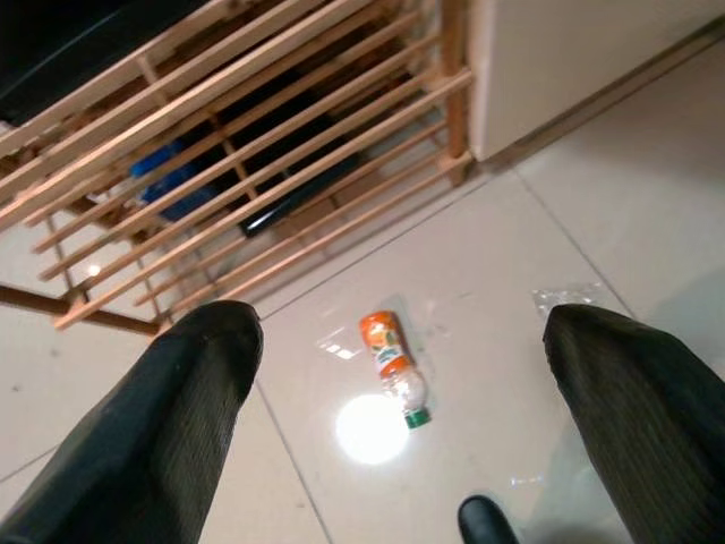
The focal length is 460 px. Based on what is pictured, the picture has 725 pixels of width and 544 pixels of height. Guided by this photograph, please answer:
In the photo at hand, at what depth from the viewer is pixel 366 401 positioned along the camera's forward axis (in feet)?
2.452

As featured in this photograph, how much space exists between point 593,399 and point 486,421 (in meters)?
0.667

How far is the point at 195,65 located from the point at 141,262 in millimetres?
460

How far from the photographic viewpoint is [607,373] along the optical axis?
0.078 m

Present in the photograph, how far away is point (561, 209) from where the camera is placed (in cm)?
79.6

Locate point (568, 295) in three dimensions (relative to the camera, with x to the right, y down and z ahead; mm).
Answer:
(323, 38, 739)

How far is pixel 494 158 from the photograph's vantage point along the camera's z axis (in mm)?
820

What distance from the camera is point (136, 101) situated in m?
0.387

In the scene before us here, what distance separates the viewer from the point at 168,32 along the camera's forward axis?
0.374 meters

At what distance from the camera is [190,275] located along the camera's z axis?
2.662 feet

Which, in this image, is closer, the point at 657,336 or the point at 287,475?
the point at 657,336

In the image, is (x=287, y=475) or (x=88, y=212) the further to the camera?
(x=287, y=475)

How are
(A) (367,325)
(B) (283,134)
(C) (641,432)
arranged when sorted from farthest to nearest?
(A) (367,325) > (B) (283,134) > (C) (641,432)

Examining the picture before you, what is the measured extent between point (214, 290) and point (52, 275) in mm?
257

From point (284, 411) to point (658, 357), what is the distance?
760mm

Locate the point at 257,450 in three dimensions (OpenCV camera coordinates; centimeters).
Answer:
(-18.2, 29.8, 76.7)

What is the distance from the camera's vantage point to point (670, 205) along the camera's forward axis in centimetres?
81.1
